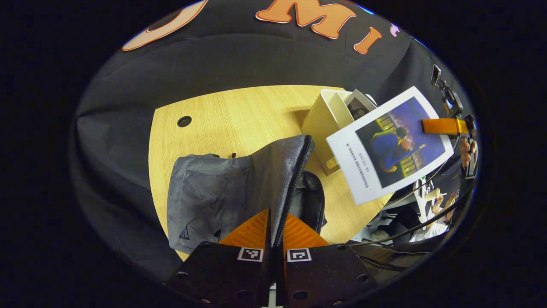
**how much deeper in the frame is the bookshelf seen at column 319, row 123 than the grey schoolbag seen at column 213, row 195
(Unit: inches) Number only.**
4

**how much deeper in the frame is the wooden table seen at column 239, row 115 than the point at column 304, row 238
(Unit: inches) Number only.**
15

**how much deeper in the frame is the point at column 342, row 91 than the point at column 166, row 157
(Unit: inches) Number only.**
2

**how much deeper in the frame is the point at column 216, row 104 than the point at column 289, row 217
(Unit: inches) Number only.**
14

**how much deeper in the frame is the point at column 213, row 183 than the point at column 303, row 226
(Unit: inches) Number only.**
9

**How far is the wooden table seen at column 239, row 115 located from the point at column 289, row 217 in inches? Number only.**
18

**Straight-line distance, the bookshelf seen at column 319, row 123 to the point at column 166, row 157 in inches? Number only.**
20

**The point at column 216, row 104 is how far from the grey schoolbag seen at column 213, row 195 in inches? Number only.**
16

